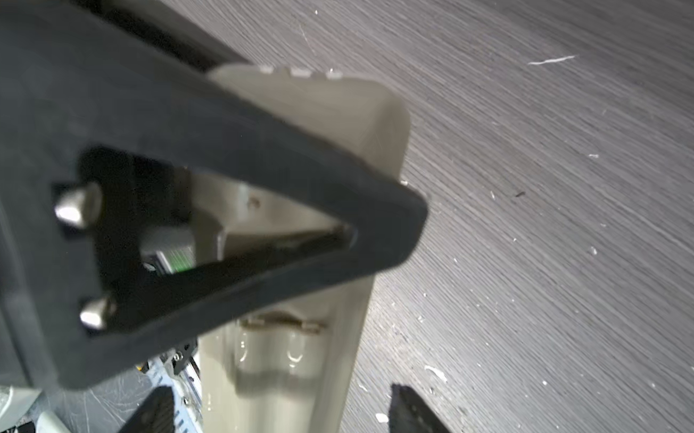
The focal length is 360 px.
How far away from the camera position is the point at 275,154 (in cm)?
5.8

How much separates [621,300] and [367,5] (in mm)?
260

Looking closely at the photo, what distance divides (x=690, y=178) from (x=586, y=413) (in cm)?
13.8

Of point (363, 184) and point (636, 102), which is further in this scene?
point (636, 102)

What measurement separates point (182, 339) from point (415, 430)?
0.171ft

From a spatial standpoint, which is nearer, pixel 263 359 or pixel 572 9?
pixel 263 359

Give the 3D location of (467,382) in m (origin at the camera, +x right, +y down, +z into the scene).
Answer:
(0.081, 0.109, 0.277)

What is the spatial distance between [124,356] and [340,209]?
5.0 cm

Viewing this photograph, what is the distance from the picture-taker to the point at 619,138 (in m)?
0.238

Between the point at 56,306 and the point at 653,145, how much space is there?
285 millimetres

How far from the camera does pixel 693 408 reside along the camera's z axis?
22.9 cm

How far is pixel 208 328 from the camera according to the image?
0.072 metres

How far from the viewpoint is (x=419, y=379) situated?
0.954 ft

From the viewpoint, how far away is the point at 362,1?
30.3cm

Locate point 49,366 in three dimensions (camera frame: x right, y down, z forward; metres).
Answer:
(-0.055, 0.026, 0.059)

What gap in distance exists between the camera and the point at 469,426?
0.277 meters

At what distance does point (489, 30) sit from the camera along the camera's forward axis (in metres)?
0.264

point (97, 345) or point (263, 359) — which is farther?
point (263, 359)

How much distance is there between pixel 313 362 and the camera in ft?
0.328

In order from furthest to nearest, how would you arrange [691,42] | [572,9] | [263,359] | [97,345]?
[572,9] > [691,42] > [263,359] > [97,345]

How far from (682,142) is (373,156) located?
9.12 inches

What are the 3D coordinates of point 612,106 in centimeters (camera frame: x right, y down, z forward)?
(15.2, -6.1, 23.8)

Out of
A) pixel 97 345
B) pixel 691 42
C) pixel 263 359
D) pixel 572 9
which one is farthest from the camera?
pixel 572 9
